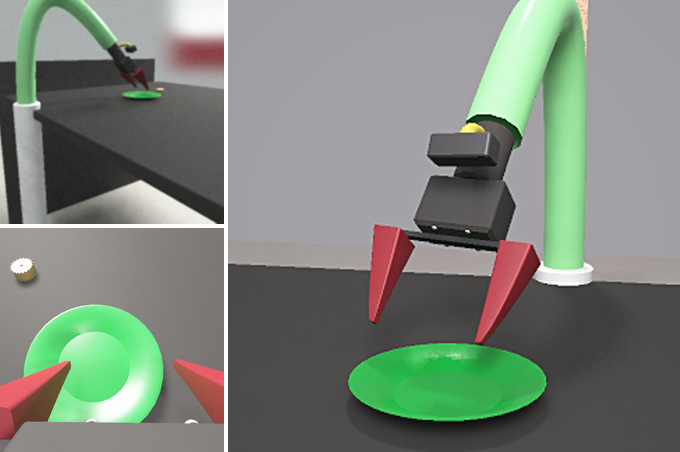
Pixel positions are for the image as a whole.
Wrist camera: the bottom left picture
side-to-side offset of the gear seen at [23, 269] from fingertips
left by 156 millimetres
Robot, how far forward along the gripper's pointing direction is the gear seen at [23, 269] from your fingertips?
126 millimetres
